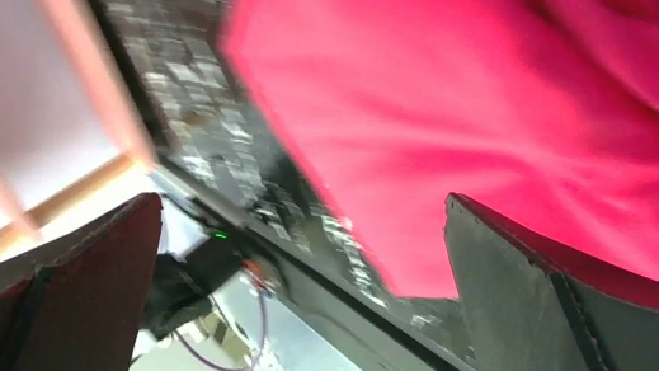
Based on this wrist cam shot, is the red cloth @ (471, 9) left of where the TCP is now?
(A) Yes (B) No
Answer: B
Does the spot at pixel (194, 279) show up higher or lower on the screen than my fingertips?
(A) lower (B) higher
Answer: A
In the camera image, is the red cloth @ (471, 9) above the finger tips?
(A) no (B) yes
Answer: B
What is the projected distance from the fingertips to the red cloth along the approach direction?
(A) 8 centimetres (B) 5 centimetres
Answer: B
